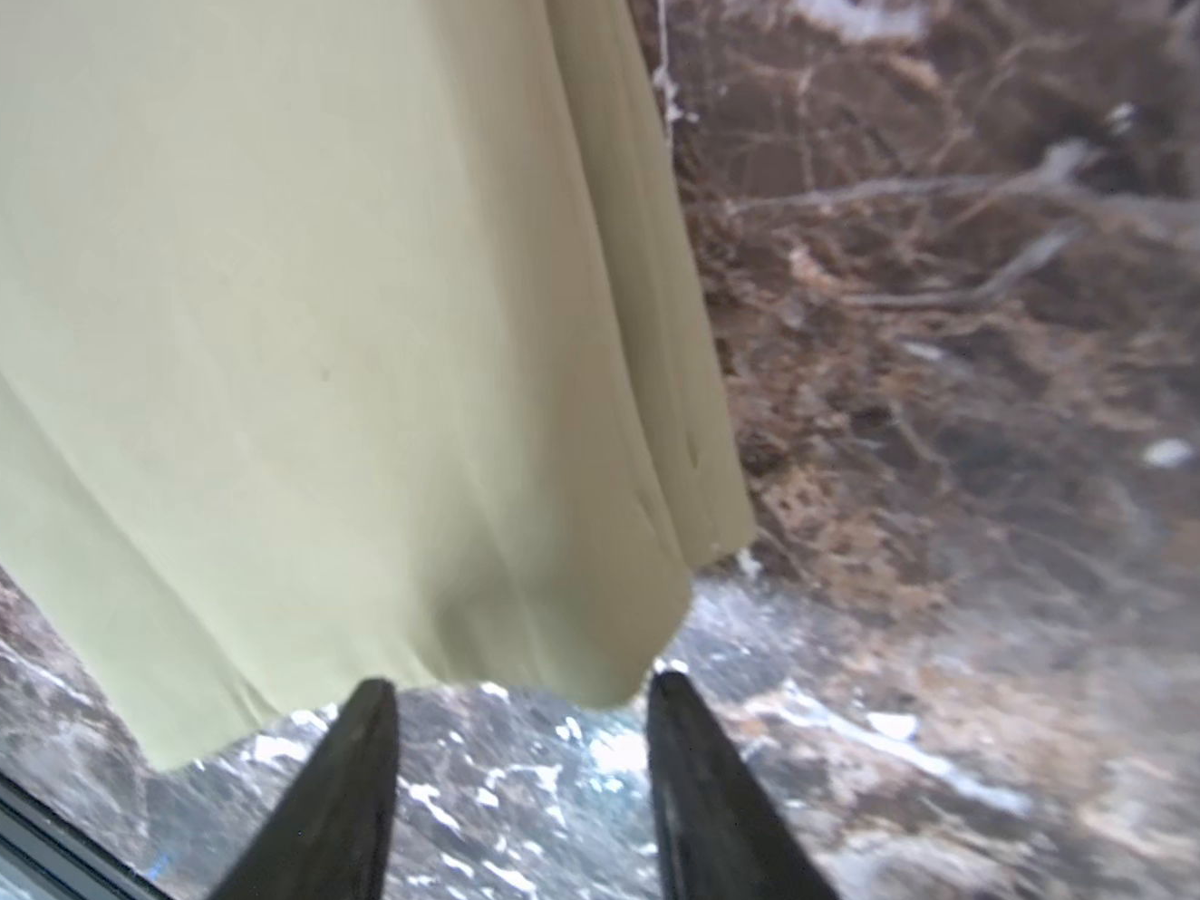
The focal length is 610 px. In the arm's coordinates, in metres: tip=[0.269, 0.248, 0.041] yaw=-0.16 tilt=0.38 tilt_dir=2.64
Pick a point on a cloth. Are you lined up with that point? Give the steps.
Cloth: pixel (169, 130)
Spot straight below the gripper: (569, 583)
Gap right in the picture ~ -0.061 m
Gap up in the picture ~ 0.079 m
Picture right, in the arm's axes = (cos(yaw), sin(yaw)) = (cos(-0.16), sin(-0.16)) = (0.987, -0.159)
Picture up, in the arm's axes = (-sin(yaw), cos(yaw)) = (0.159, 0.987)
Move = gap right * picture right + gap up * picture up = -0.061 * (0.987, -0.159) + 0.079 * (0.159, 0.987) = (-0.048, 0.088) m
Goal = tip + move = (0.269, 0.248) + (-0.048, 0.088) = (0.221, 0.336) m
Length of the move = sqrt((-0.048)**2 + 0.088**2) = 0.100 m
Lined up (within 0.02 m)? 0.100 >= 0.02, so no
